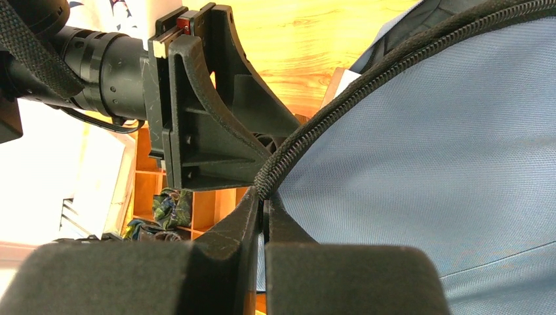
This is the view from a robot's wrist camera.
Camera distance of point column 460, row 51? Somewhere near 128 mm.
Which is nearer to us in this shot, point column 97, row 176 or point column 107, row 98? I'd say point column 107, row 98.
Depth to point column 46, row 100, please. Close to 190 mm.
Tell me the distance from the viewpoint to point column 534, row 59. Looks like 130 mm.
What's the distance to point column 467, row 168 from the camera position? 164 mm or so.
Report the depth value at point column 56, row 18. It's about 156 mm away.
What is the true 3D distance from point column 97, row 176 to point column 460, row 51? It comes to 694 mm.
